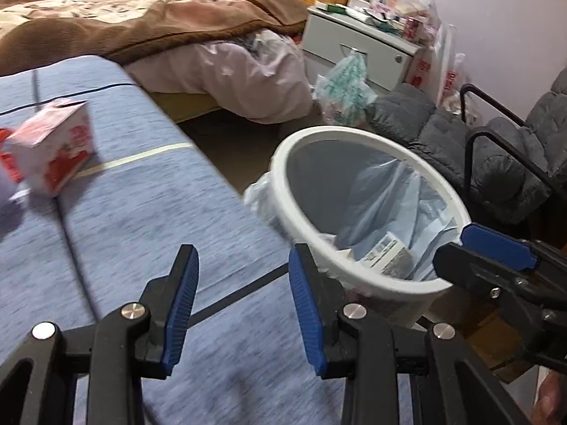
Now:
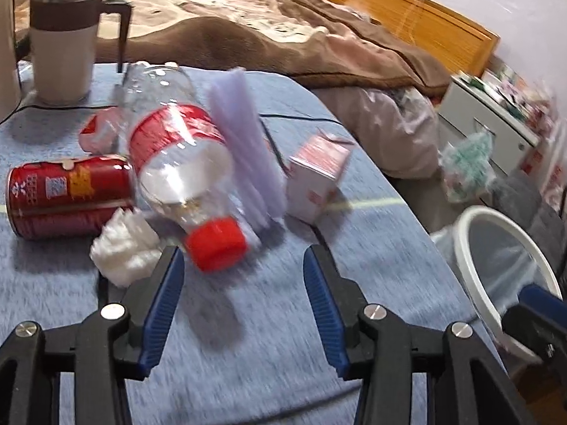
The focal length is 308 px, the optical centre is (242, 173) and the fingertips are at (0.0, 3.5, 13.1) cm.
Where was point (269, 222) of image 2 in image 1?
out of view
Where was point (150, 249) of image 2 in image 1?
out of view
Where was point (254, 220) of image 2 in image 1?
out of view
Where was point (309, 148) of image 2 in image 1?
[28, 123]
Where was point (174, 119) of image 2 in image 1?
out of view
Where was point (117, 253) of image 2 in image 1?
out of view
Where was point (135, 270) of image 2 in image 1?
out of view
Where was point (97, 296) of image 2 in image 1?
out of view
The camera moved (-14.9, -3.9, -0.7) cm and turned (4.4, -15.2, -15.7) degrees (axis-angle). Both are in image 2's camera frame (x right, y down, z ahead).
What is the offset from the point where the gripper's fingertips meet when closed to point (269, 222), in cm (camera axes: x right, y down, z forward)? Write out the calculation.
Match in image 1: out of view, so can't triangulate
Estimated depth ≈ 22.0 cm
Right of the camera = (x − centre x) × depth ÷ focal length = (269 − 242) × 22.0 ÷ 308 = 1.9 cm
Down from the camera = (y − centre y) × depth ÷ focal length = (222 − 173) × 22.0 ÷ 308 = 3.5 cm
Offset = (right, down, depth) − fingertips = (1.9, 3.5, 22.0) − (0.0, 3.5, 13.1) = (1.9, 0.0, 8.9) cm
Between the fingers? no
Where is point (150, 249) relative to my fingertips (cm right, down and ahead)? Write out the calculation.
Match in image 1: out of view, so can't triangulate
Estimated depth ≈ 16.4 cm
Right of the camera ≈ -5.1 cm
Down from the camera ≈ 4.3 cm
Offset = (right, down, depth) − fingertips = (-5.1, 4.3, 16.4) − (0.0, 3.5, 13.1) = (-5.1, 0.8, 3.3) cm
Between the fingers? no
